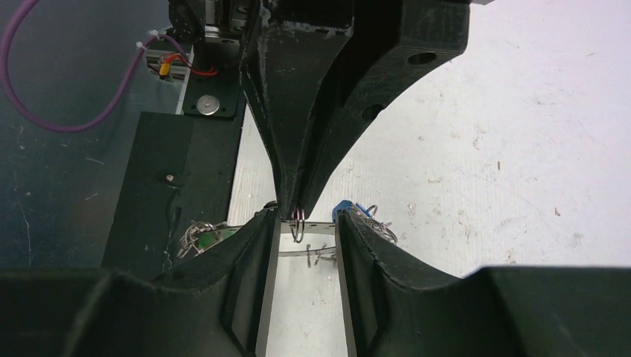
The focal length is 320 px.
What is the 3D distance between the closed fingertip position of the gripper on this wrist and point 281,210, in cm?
1.7

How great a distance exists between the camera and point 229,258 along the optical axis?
8.8 centimetres

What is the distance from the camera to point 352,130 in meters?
0.125

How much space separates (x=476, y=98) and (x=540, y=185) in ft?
0.477

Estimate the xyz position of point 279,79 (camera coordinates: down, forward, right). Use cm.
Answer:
(-2.8, 9.4, -1.0)

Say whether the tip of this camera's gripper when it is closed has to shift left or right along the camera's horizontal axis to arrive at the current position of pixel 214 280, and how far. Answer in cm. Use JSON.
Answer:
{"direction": "left", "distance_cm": 1.8}

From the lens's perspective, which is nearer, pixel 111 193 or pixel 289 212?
pixel 289 212

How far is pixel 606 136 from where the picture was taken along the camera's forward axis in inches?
17.81

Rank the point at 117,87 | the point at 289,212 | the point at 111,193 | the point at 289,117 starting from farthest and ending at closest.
the point at 117,87 > the point at 111,193 > the point at 289,212 > the point at 289,117

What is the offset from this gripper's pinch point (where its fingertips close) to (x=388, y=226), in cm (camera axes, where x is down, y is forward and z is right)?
(4.1, 24.6, 9.5)

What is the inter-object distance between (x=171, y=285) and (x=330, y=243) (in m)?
0.331

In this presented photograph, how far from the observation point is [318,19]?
0.072 m

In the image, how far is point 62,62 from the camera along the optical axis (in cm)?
44.1

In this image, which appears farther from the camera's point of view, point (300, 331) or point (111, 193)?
point (111, 193)

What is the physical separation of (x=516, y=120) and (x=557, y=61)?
0.439 ft

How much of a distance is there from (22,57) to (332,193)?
1.527 ft

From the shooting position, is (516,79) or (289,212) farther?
(516,79)

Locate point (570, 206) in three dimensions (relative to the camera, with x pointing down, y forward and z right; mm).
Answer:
(37, 419, 337)

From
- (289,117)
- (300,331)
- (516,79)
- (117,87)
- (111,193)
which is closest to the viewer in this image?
(289,117)

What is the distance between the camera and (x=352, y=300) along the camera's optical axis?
0.108 meters

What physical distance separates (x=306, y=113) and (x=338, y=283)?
0.991 feet

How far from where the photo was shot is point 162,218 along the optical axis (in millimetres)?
384

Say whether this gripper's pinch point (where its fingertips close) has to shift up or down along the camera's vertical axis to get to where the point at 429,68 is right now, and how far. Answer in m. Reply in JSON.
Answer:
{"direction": "up", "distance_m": 0.051}

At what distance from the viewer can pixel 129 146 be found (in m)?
0.411

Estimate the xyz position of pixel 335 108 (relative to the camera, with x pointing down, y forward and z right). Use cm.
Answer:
(-2.5, 11.5, 0.8)

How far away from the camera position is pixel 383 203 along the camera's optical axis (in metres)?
0.406

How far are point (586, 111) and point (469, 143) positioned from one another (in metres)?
0.193
